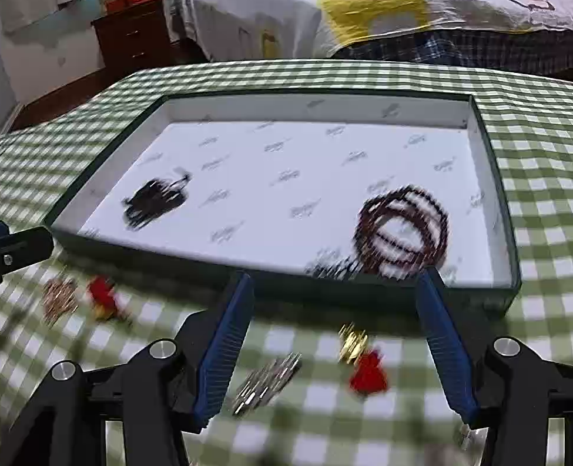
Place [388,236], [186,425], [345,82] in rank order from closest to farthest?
1. [186,425]
2. [388,236]
3. [345,82]

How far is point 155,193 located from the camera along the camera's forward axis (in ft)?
0.93

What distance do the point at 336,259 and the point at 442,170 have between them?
0.12 meters

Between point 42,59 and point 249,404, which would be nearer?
point 249,404

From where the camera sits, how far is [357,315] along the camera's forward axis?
0.20 m

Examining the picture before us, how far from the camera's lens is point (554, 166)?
24.7cm

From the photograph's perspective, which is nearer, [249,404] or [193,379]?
[193,379]

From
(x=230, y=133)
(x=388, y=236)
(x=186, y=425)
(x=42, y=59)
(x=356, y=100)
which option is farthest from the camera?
(x=42, y=59)

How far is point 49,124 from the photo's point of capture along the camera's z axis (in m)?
0.48

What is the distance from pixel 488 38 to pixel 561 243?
648mm

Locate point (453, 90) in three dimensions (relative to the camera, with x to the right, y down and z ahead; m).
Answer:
(0.208, -0.177, 0.393)

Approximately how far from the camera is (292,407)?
0.547 feet

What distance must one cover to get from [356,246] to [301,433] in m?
0.12

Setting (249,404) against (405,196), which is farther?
(405,196)

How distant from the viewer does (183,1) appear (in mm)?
1652

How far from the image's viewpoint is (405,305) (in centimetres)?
18.1

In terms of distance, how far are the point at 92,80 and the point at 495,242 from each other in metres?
2.69

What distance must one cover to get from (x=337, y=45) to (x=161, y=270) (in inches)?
17.65

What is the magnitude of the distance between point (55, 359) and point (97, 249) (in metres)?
0.09

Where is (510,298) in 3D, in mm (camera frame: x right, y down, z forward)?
(111, 36, 155)

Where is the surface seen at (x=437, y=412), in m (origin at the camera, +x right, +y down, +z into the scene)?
(0.069, 0.090, 0.149)

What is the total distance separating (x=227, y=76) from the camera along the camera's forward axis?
521 millimetres

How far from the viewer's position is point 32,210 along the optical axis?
32.4 centimetres
